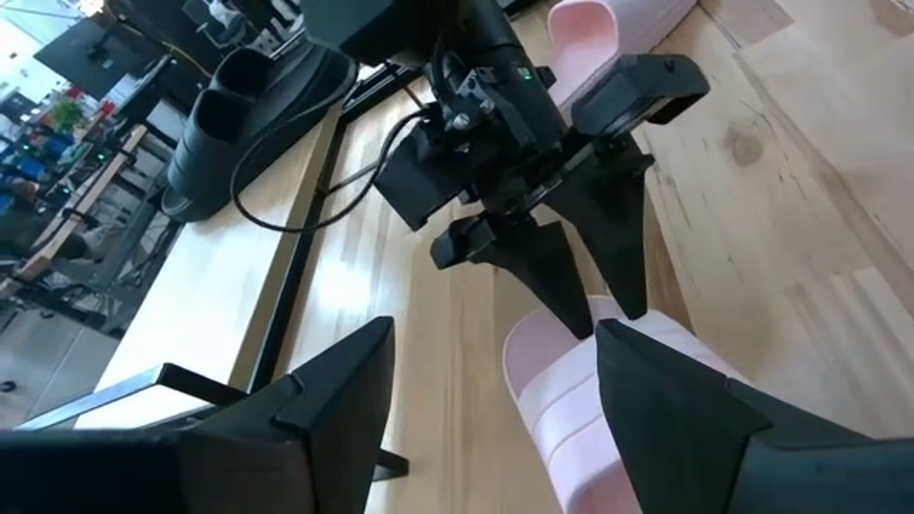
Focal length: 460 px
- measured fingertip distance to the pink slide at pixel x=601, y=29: 40.4 cm
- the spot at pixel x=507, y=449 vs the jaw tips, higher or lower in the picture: lower
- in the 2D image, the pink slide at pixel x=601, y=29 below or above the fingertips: above
